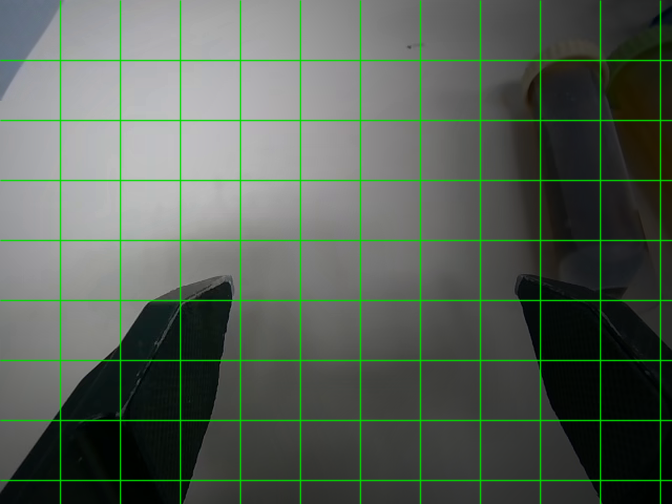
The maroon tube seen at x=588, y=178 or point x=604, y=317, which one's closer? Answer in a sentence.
Between point x=604, y=317 and the maroon tube seen at x=588, y=178, the one that comes first in depth is point x=604, y=317.
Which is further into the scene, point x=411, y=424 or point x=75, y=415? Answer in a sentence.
Of the pair point x=411, y=424 and point x=75, y=415, the one farther out is point x=411, y=424.
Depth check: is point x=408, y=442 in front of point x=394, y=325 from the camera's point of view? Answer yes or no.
yes
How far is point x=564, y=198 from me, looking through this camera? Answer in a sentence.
In this image, the depth of point x=564, y=198 is roughly 15.2 centimeters.
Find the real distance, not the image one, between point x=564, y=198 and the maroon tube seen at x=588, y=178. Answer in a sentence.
Point x=564, y=198 and the maroon tube seen at x=588, y=178 sit about 1.0 centimeters from each other.
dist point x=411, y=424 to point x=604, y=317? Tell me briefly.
Going straight from point x=411, y=424 to point x=604, y=317 covers 7.5 centimeters.
